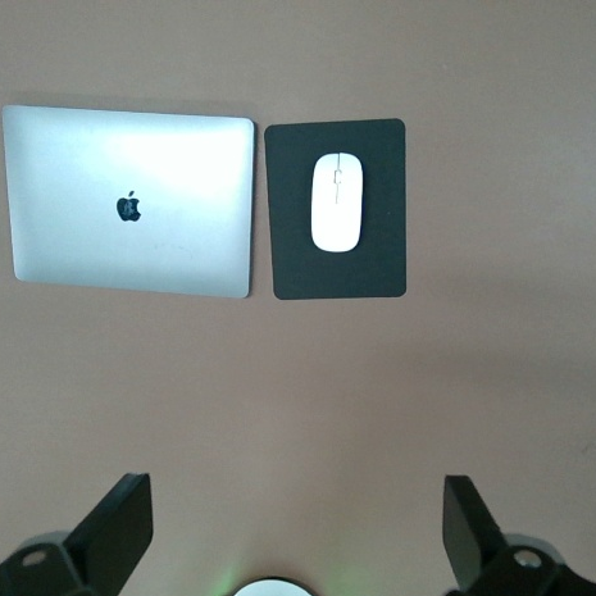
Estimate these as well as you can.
[request] If the silver laptop must end up exactly halfway across the photo, which way does it travel, left or right?
[reply] right
[request] When the silver laptop is dragged toward the photo's centre, which side of it trails, right or left?
[reply] left
[request] When resizing the outline of the silver laptop to match the white mouse, would a scale factor below 1 be an error?
[reply] no
[request] Would the claim that the silver laptop is larger than the white mouse be incorrect for the real objects?
[reply] no
